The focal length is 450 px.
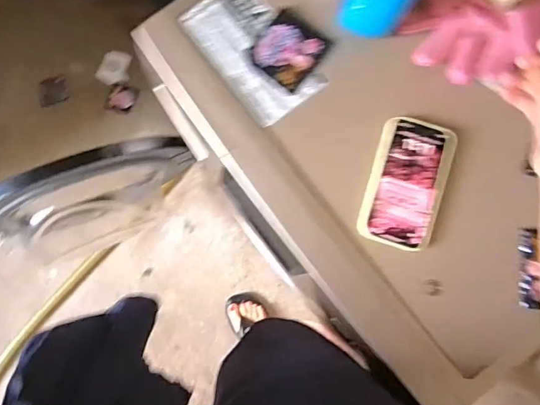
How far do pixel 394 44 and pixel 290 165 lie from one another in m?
0.19

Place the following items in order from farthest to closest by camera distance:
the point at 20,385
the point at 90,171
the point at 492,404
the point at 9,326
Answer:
the point at 9,326
the point at 492,404
the point at 90,171
the point at 20,385

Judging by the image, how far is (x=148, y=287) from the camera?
1.25m

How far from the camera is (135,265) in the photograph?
1242mm

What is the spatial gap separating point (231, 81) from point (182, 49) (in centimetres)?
7.6

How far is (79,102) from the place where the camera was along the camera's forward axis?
49.83 inches

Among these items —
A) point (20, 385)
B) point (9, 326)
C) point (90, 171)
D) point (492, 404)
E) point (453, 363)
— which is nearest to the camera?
point (20, 385)

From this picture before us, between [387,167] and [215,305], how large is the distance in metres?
0.85

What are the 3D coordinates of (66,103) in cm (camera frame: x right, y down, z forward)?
(-60.6, -29.5, 125.8)

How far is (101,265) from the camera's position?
4.078 ft

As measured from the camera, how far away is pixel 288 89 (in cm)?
54.9

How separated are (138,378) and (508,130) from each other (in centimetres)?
54.6

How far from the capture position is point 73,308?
48.09 inches

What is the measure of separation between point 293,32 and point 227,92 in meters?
0.11

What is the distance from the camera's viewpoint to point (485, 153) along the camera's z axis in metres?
0.55

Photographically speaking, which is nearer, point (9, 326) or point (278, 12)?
point (278, 12)

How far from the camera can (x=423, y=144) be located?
0.54m

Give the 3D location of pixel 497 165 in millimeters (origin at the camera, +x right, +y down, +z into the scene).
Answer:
(258, -45, 541)

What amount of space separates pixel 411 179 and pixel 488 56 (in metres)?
0.17

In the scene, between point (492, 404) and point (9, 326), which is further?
point (9, 326)

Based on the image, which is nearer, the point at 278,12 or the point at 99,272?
the point at 278,12

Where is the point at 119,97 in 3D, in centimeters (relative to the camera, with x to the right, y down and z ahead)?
(-45.1, -31.5, 127.8)

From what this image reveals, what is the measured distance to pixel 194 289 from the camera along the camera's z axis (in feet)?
4.19
